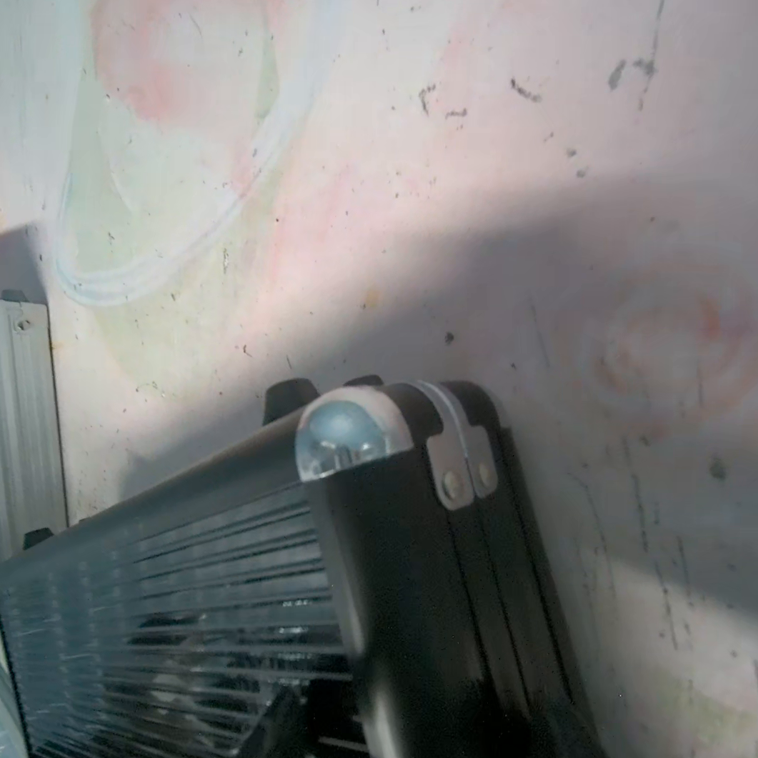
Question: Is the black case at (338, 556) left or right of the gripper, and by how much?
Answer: 10 mm left

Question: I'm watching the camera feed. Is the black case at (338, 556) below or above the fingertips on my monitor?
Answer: above

